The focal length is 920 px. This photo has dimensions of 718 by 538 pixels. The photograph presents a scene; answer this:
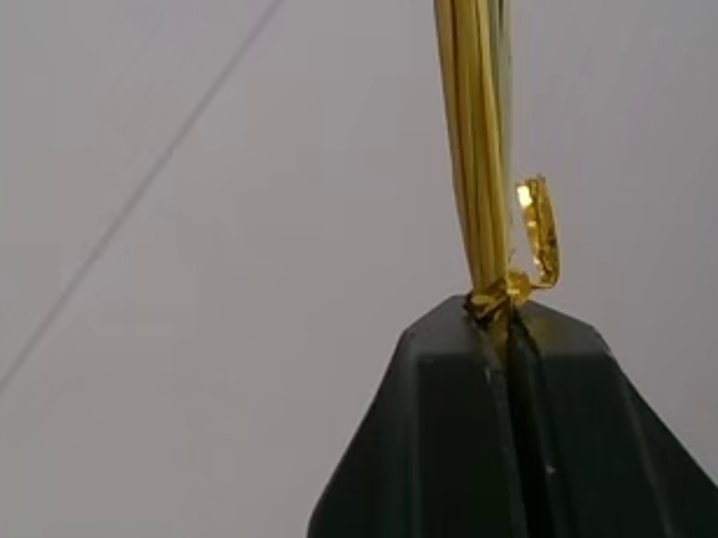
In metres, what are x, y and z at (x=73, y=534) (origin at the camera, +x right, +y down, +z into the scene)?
(-0.176, 0.164, 0.574)

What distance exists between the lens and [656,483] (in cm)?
6.6

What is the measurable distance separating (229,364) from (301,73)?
0.634 ft

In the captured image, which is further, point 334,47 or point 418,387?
point 334,47

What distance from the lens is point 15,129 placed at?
45.7 centimetres

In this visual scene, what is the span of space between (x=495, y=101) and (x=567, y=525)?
1.59 inches

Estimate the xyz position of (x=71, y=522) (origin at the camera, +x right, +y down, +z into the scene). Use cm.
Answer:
(-17.6, 15.6, 56.9)

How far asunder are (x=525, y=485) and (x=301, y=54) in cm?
50.1

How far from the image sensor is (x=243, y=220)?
0.567 m

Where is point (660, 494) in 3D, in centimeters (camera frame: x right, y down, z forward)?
(2.2, 1.6, 6.5)

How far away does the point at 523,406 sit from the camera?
75 mm

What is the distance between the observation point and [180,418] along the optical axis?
0.594 metres

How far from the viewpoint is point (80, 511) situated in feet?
1.870

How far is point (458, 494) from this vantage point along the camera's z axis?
65mm

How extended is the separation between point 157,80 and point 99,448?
225mm

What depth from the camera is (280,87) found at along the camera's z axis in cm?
54.7

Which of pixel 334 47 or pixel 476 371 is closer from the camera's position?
pixel 476 371

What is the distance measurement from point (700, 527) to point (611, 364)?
17 millimetres

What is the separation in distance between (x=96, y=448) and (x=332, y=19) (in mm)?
294

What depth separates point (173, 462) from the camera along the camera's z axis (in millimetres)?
603
